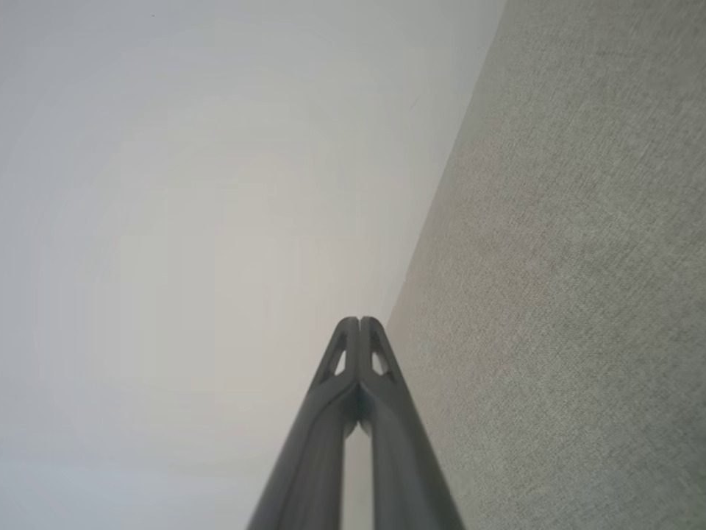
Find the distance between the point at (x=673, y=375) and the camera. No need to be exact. 12 centimetres or so.
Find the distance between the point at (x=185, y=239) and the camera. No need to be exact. 53 centimetres or so.
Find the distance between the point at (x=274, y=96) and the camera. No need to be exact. 48 centimetres or so.
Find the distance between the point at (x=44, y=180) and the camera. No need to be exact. 46 centimetres or so.
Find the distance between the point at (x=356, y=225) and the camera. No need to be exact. 56 centimetres or so.
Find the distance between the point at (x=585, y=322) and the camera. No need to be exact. 16 centimetres or so.
